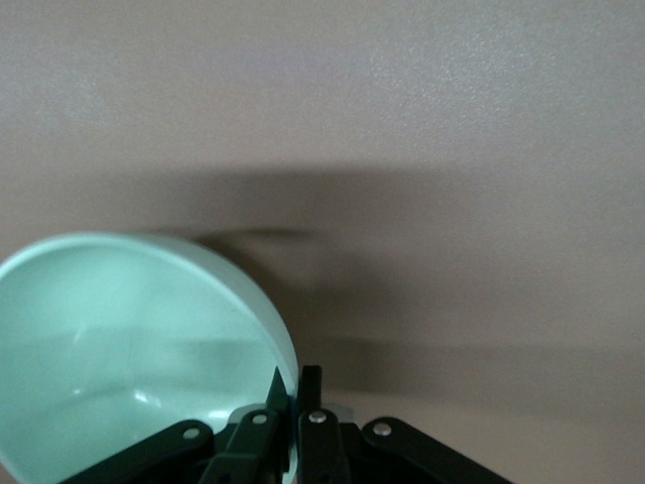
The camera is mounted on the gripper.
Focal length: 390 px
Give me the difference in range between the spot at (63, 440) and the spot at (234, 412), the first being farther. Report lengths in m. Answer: 0.035
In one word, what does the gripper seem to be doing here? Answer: Grasping
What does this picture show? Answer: A black gripper is closed on the rim of a pale green bowl above a plain beige-grey surface, with soft shadows beside it.
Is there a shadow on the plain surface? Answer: Yes, there is.
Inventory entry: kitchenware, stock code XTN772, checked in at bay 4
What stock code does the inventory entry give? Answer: XTN772
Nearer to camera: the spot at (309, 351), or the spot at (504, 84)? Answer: spot at (504, 84)
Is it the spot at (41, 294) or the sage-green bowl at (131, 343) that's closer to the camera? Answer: spot at (41, 294)
